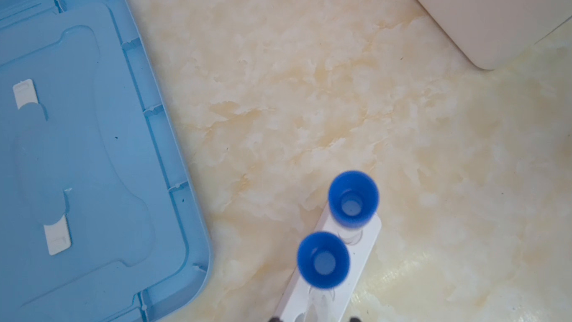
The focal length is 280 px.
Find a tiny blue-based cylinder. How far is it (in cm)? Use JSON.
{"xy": [352, 190], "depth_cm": 8.7}
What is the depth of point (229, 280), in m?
0.24
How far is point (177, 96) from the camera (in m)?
0.28
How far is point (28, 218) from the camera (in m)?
0.25
